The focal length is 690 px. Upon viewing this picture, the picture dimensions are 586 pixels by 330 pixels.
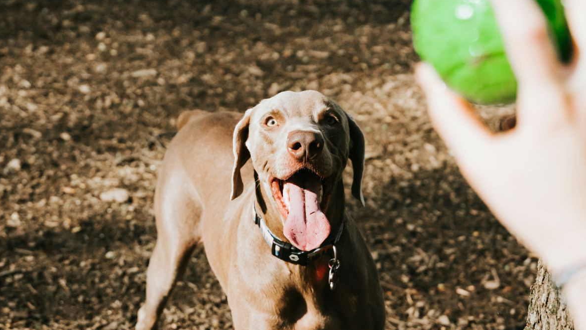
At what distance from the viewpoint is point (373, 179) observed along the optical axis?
5939 mm

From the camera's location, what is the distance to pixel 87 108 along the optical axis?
704 centimetres

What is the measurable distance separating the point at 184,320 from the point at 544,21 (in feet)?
13.5

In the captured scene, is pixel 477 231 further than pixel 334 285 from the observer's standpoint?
Yes

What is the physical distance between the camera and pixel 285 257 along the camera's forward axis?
120 inches

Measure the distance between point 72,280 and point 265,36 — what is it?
446 centimetres

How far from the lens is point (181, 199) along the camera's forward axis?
414cm

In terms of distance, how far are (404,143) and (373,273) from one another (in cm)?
324

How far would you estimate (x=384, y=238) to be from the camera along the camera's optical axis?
17.3 feet

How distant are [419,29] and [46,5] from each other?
864 centimetres

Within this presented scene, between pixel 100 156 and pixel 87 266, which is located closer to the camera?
pixel 87 266

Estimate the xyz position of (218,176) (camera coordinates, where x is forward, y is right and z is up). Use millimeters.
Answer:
(3965, -428, -67)

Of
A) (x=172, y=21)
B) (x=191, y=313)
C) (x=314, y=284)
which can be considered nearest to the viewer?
(x=314, y=284)

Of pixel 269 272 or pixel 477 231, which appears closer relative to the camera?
pixel 269 272

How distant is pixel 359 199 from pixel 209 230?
3.41ft

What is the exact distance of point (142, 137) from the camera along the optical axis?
6575 millimetres

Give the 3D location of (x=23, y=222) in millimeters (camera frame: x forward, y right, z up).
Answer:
(5476, -2148, -458)

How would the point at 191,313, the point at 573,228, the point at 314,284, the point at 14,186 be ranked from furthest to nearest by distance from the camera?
the point at 14,186, the point at 191,313, the point at 314,284, the point at 573,228

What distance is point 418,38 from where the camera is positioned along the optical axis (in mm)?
1525

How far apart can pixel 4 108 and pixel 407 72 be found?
424 centimetres

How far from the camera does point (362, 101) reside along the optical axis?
705 centimetres

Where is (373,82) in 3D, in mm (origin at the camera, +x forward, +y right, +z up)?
(7412, 860, 884)

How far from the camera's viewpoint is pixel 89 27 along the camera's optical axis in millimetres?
8669
